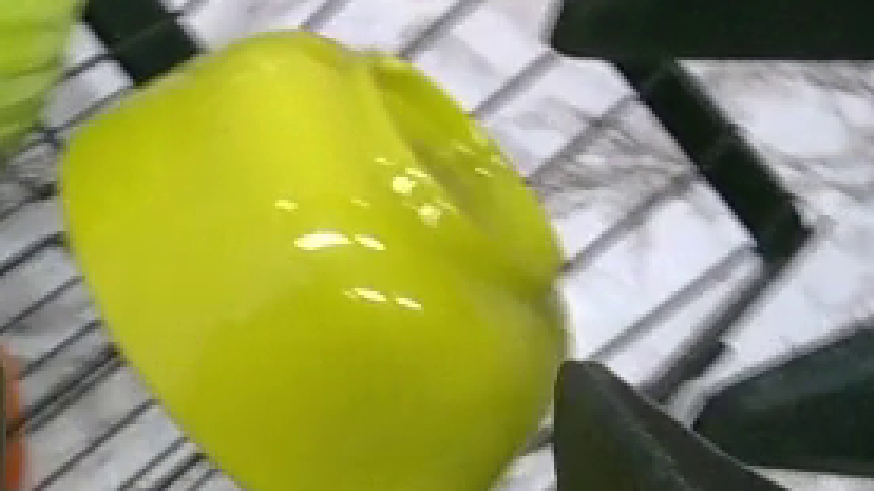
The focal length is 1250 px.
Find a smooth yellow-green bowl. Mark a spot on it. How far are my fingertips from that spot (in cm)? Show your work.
Where the fingertips would meet: pixel (277, 388), depth ≈ 14.9 cm
Smooth yellow-green bowl: pixel (318, 261), depth ≈ 20.3 cm
Ahead = object depth − fingertip depth = 20.3 − 14.9 = 5.4 cm
Right of the fingertips ≈ 0.4 cm
Down from the fingertips ≈ -1.4 cm
Total distance = √(ahead² + right² + down²) = √(5.4² + 0.4² + (-1.4)²) = 5.6 cm
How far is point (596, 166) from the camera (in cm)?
63.2
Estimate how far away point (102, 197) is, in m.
0.217
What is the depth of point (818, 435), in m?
0.159
